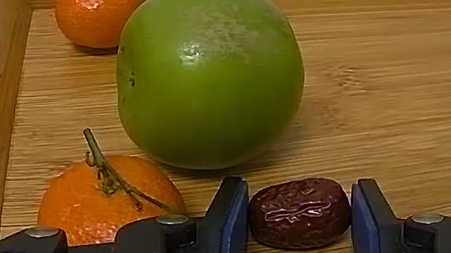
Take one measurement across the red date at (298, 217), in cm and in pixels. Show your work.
True span ≈ 2.1 cm
Opposite edges: (294, 180), (303, 251)
Span in pixels = √((303 − 294)² + (251 − 180)²) = 72 px
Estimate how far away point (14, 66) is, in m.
0.225
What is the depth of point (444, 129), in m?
0.225
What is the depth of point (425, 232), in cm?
10.8
